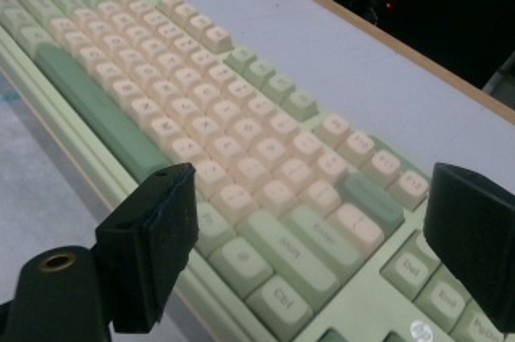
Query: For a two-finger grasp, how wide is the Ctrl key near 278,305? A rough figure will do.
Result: 2 centimetres.
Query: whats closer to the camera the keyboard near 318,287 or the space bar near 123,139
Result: The keyboard.
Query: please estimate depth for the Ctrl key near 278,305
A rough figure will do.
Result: 13 centimetres.
